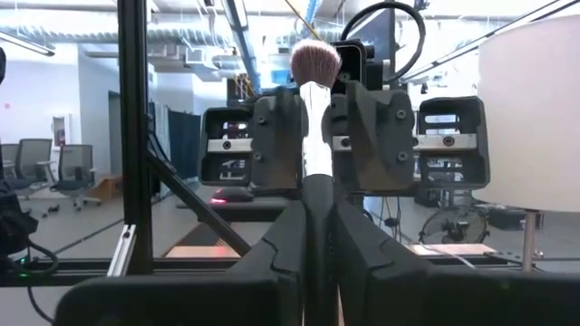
Please compare point <570, 238> and the brush at <315, 108> and say which is nearer to the camera.
A. point <570, 238> B. the brush at <315, 108>
=> B. the brush at <315, 108>
Distance from point <412, 259> to point <236, 25>?
A. 11 feet B. 22 feet C. 8 feet D. 16 feet
=> D. 16 feet
Is point <412, 259> more in the foreground than point <391, 158>?
A. No B. Yes
=> B. Yes
Can you tell if point <236, 25> is more than 30 feet away from the camera?
A. Yes B. No
=> B. No
In this picture, how far from the camera is point <66, 177>?
A. 44 feet B. 24 feet C. 13 feet
=> C. 13 feet
What distance separates point <106, 136> from the camera?
A. 8 feet B. 4 feet C. 2 feet D. 15 feet
=> D. 15 feet
distance camera point <74, 91>
A. 14 feet B. 7 feet C. 28 feet
=> A. 14 feet
